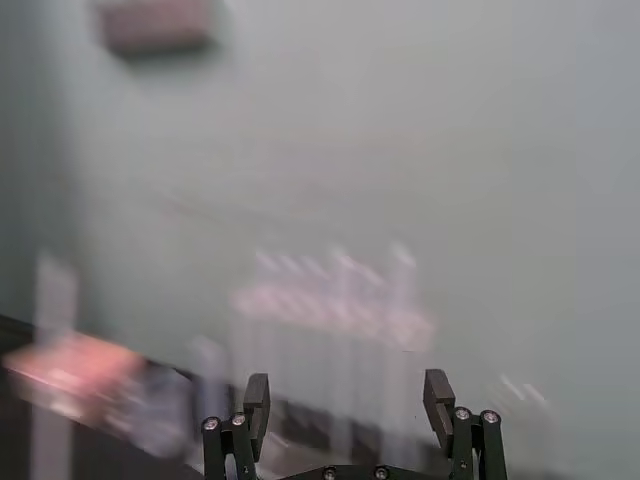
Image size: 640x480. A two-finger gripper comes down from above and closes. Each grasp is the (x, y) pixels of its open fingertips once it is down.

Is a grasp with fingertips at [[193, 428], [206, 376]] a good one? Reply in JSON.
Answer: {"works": false, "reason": "misses"}

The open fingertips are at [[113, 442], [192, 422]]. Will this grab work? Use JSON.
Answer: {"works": false, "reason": "slips"}

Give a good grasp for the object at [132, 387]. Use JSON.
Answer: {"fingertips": [[113, 416], [191, 392]]}

